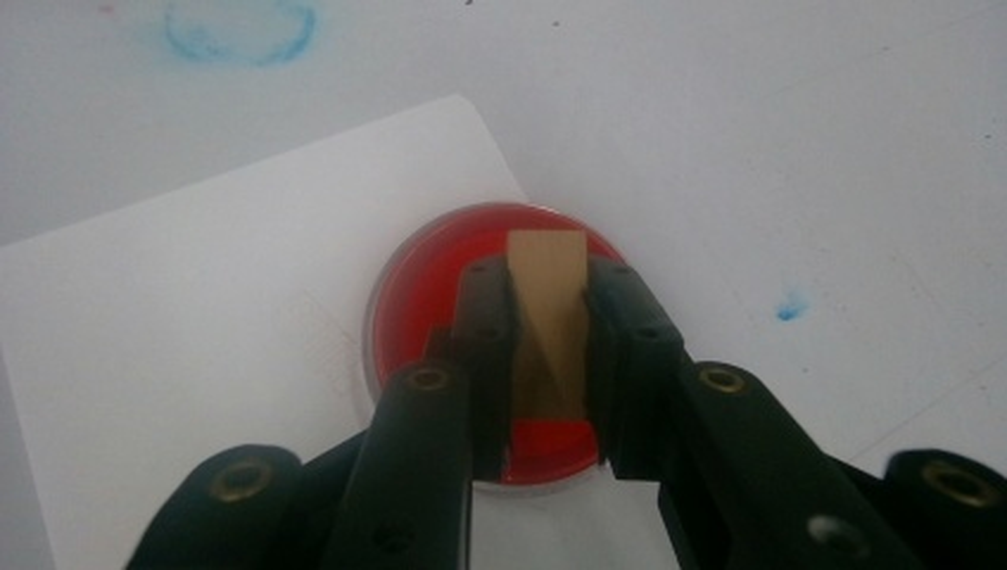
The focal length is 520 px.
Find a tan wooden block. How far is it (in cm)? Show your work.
Pixel: (547, 295)
Opposite edges: (547, 231), (547, 419)
Apparent span = 419 - 231 = 188 px
True span ~ 3.5 cm
Distance from the camera = focal length * true span / apparent span = 520 * 3.5 / 188 = 9.7 cm
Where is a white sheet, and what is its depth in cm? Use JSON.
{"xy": [179, 357], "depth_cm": 13.5}
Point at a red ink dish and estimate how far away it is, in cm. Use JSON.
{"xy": [409, 290], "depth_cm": 13.7}
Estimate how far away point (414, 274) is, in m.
0.138
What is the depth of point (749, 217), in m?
0.176
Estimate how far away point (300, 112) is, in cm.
16.6
